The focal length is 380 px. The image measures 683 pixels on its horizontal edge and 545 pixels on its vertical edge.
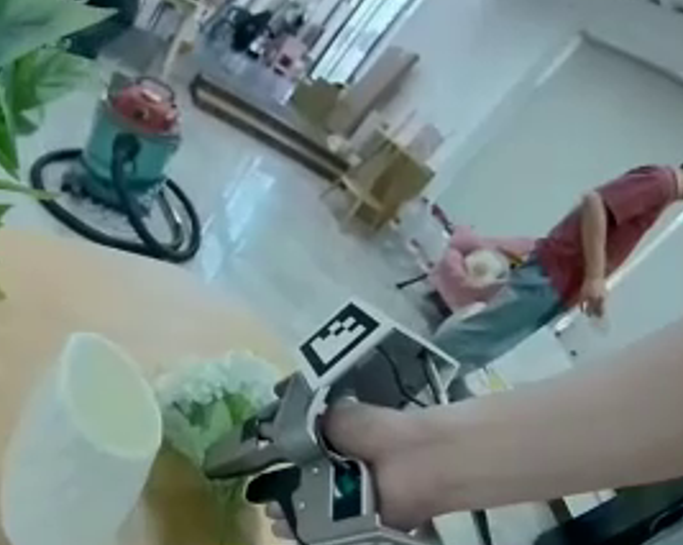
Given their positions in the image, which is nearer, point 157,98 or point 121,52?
point 157,98

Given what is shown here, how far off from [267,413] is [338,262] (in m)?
2.057

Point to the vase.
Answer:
(78, 449)

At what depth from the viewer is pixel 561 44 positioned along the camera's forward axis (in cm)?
313.9

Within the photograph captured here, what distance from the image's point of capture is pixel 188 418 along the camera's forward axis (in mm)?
294

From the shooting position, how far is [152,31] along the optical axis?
3.313 metres

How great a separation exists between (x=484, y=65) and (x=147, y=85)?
336.4 cm

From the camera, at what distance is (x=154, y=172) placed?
50.77 inches

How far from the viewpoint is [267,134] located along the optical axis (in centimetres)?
341.0

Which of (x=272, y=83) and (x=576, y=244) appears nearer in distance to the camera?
(x=576, y=244)

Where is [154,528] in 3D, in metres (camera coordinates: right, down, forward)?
(-0.147, 0.204, 0.241)

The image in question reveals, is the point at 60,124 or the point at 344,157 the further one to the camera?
the point at 344,157

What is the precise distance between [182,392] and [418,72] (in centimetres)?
452.5

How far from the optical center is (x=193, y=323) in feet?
1.509

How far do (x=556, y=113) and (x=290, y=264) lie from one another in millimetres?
2735

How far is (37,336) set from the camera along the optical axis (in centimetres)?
29.6

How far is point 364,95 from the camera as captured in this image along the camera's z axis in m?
4.350

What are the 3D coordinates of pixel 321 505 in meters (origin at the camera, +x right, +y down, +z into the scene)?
(-0.008, 0.125, 0.185)
